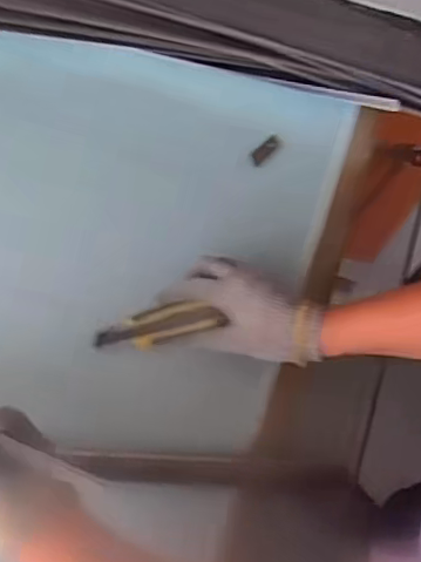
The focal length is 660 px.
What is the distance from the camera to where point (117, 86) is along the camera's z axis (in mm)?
800

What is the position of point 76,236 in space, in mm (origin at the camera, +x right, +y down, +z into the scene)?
(-156, -50, 755)

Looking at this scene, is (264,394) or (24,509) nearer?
(24,509)

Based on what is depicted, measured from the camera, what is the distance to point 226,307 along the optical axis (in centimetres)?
60.1

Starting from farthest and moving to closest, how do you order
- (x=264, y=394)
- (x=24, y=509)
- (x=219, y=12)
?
(x=219, y=12)
(x=264, y=394)
(x=24, y=509)

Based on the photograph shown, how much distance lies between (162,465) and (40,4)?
1.805 feet

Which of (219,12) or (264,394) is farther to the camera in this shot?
(219,12)

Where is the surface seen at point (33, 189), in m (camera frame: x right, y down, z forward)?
(-0.207, -0.105, 0.760)

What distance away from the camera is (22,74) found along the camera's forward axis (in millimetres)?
777

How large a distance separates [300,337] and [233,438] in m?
0.111

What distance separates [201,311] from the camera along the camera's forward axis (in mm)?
632

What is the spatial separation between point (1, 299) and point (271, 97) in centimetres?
39.2

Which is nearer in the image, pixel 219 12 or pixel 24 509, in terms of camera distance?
pixel 24 509

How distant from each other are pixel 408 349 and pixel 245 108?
37.9 cm

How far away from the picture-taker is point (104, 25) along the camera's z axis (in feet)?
2.563

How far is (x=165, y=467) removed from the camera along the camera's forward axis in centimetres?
57.8

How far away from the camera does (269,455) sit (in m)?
0.588

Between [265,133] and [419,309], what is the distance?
35.9 centimetres

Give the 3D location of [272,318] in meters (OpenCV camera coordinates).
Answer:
(0.054, 0.035, 0.589)

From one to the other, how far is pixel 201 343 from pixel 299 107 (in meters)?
0.350

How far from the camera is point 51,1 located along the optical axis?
0.782 metres

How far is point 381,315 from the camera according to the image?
56.2cm

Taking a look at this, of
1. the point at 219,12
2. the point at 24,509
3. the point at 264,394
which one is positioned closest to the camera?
the point at 24,509
